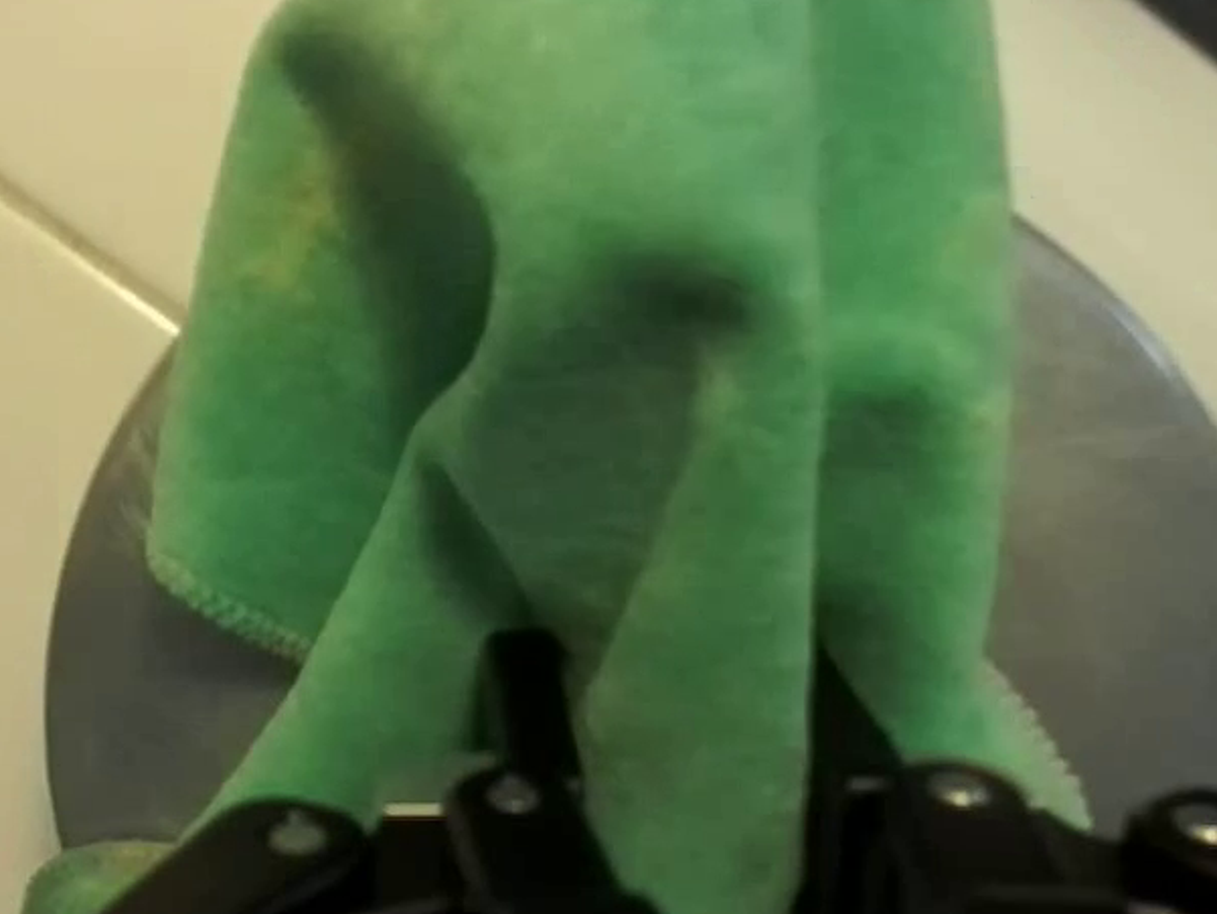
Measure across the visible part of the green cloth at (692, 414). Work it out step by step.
Physical size ≈ 10.0 cm
Opposite edges: (157, 479), (1010, 377)
Size in the image = √((1010 − 157)² + (479 − 377)²) = 859 px
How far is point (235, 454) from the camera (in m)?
0.184
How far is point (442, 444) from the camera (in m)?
0.156
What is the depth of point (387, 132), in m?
0.158
